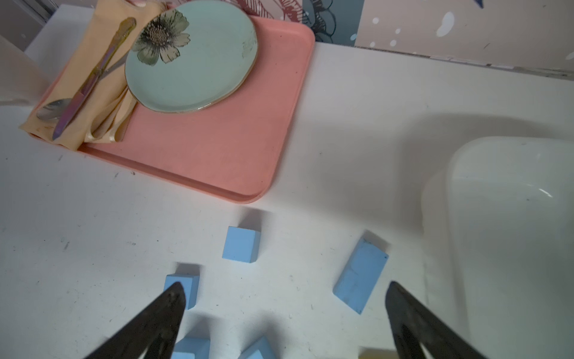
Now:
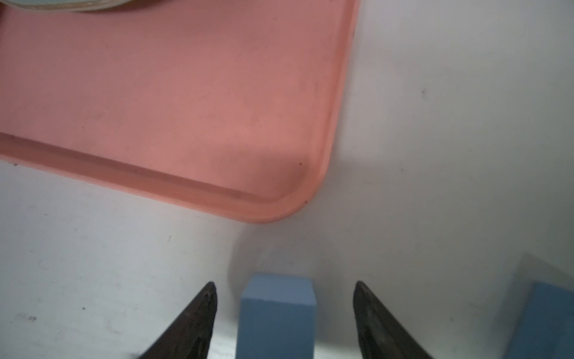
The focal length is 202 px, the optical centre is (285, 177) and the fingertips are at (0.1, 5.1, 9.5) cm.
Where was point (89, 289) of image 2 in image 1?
[161, 232]
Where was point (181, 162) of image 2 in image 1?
[209, 177]
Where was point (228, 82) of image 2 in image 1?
[234, 145]
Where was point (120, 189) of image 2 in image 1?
[181, 186]
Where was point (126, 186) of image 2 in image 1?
[184, 185]
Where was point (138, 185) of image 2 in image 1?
[190, 185]
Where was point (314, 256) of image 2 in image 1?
[263, 223]
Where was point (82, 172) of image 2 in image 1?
[165, 177]
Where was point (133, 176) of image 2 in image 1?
[187, 181]
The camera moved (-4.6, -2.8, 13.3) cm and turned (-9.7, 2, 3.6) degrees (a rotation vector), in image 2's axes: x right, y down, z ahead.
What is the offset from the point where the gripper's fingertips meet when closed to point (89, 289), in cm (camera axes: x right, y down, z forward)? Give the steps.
Match in image 1: (161, 232)
Lens distortion: small
Corrected for the turn = (161, 232) rotated by (9.7, -2, -3.6) degrees = (158, 205)
Parallax in y = 205 - 289 = -84 px
Pixels from centre = 205 - 177 = 28 px
Depth = (focal length · move down - pixels from centre · move ahead) / parallax = (202 · (-2.8) - 28 · 13.3) / (-84) = (-565.6 - 372.4) / (-84) = -938 / (-84) = 11.2 cm
Right of the camera ≈ -10.9 cm
Down from the camera ≈ 5.8 cm
From the fingertips = (right, down, depth) - fingertips = (-10.9, 5.8, 11.2) - (0.1, 5.1, 9.5) = (-11.0, 0.7, 1.7) cm
Would the fingertips close on that exact spot? no
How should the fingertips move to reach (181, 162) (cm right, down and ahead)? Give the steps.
Match in image 1: (209, 177)
Lens distortion: small
Corrected for the turn = (209, 177) rotated by (9.7, -2, -3.6) degrees = (199, 147)
Parallax in x = 199 - 181 = 18 px
Pixels from centre = 199 - 285 = -86 px
Depth = (focal length · move right - pixels from centre · move ahead) / parallax = (202 · (-4.6) - (-86) · 13.3) / 18 = (-929.2 - (-1143.8)) / 18 = 214.6 / 18 = 11.9 cm
Right of the camera = (x - centre x) · depth / focal length = (181 - 285) · 11.9 / 202 = -6.1 cm
Down from the camera = (y - centre y) · depth / focal length = (162 - 177) · 11.9 / 202 = -0.9 cm
From the fingertips = (right, down, depth) - fingertips = (-6.1, -0.9, 11.9) - (0.1, 5.1, 9.5) = (-6.2, -6.0, 2.4) cm
Would the fingertips close on that exact spot? no
